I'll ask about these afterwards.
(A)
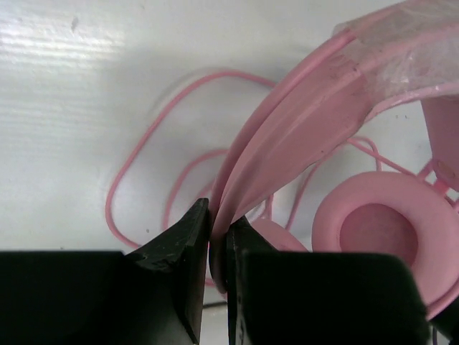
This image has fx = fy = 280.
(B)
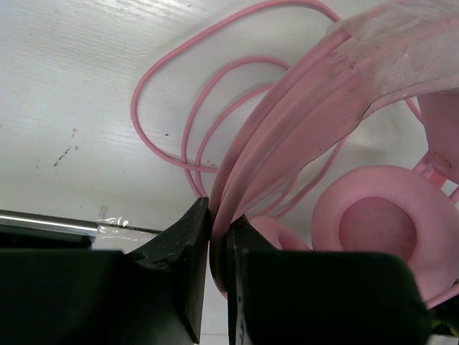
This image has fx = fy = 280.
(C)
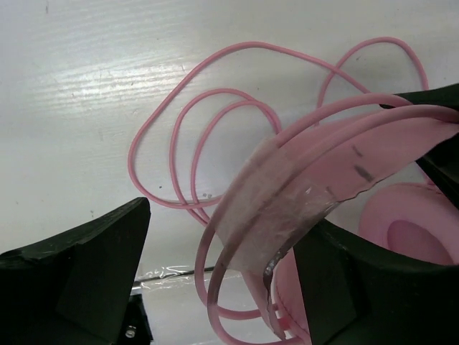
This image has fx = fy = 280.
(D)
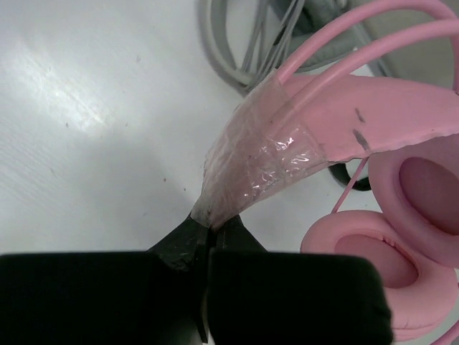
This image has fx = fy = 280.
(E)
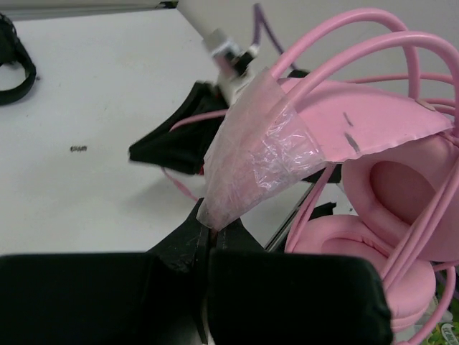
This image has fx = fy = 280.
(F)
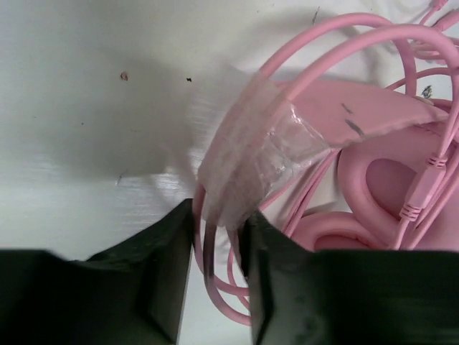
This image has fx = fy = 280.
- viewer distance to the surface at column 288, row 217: 9 inches.
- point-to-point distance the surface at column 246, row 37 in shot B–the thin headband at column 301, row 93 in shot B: 6 inches.
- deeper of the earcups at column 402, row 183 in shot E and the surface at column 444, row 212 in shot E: The earcups at column 402, row 183 in shot E.
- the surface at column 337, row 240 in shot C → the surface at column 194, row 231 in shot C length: 9 inches.
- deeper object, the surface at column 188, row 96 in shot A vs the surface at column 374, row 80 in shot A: The surface at column 188, row 96 in shot A.
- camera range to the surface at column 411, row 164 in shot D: 7 inches.
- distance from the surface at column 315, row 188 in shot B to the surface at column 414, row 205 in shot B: 4 inches.
